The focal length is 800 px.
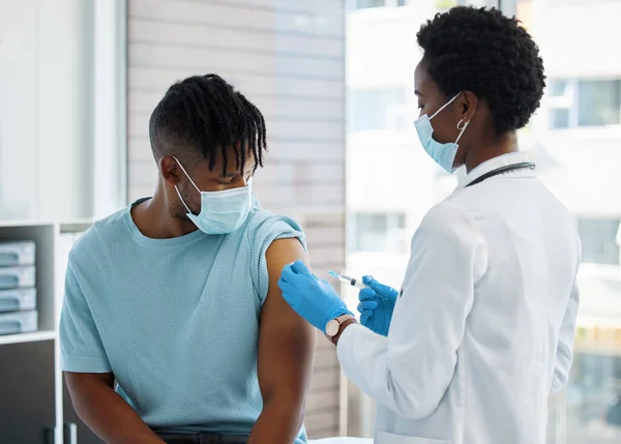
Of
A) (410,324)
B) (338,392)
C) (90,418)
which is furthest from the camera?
(338,392)

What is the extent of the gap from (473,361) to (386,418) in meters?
0.20

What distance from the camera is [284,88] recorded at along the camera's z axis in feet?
10.6

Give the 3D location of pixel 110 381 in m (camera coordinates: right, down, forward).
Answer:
(-0.39, 0.31, 1.56)

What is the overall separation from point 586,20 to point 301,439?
186 cm

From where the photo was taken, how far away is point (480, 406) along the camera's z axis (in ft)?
3.99

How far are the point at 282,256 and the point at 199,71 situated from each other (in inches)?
73.3

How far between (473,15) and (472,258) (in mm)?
402

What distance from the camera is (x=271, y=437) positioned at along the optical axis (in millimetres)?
1390

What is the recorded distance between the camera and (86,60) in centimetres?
301

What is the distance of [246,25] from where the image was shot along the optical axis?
10.4 feet

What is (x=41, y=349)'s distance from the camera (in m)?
2.52

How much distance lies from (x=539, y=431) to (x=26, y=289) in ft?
5.69

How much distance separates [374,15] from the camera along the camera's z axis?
124 inches

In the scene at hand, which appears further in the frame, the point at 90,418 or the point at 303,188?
the point at 303,188

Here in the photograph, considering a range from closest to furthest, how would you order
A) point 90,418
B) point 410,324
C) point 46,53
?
1. point 410,324
2. point 90,418
3. point 46,53

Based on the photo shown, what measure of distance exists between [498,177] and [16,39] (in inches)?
82.8

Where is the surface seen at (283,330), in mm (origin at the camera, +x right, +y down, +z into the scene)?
(-49, 196, 1444)

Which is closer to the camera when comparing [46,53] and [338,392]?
[46,53]

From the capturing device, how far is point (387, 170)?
3168 millimetres

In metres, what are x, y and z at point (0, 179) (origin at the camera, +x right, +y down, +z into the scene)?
(-1.08, -0.15, 2.78)

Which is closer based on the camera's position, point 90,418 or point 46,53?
point 90,418

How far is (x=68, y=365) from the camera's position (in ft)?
5.06
